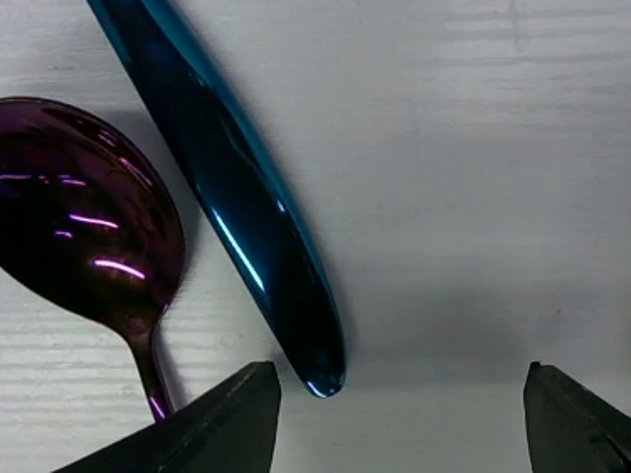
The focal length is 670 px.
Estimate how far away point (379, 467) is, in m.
0.17
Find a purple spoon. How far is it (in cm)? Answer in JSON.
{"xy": [51, 187], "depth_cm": 11.8}
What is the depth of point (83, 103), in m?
0.13
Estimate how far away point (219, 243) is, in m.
0.14
